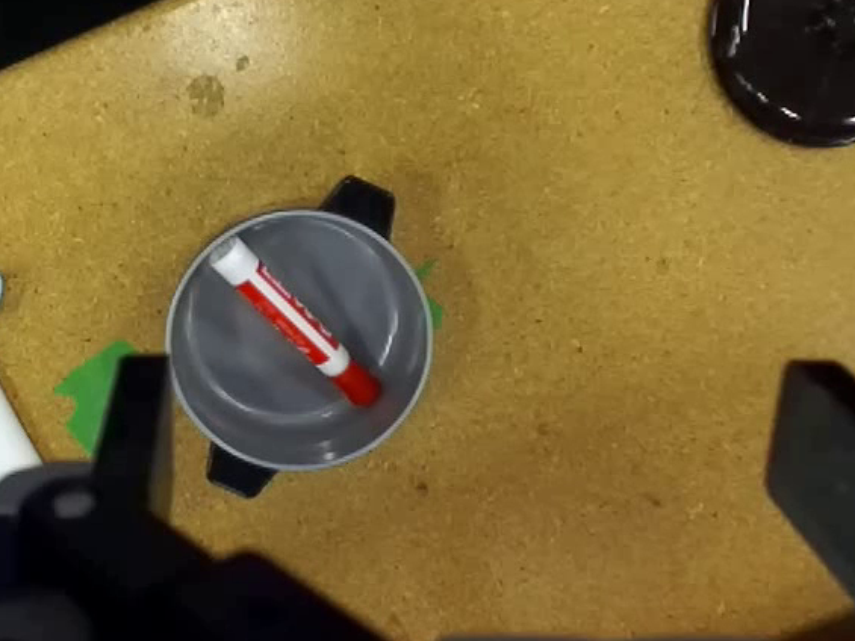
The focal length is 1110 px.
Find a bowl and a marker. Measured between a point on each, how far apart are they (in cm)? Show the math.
Bowl: pixel (261, 387), depth: about 57.5 cm
Marker: pixel (295, 322), depth: about 52.4 cm
Difference in the image plane: about 4.0 cm
Depth difference = 57.5 - 52.4 = 5.1 cm
Distance = sqrt(difference in the image plane^2 + depth difference^2) = sqrt(4.0^2 + 5.1^2) = 6.5 cm
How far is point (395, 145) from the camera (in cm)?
55.9
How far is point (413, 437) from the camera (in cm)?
58.5
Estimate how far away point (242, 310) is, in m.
0.57
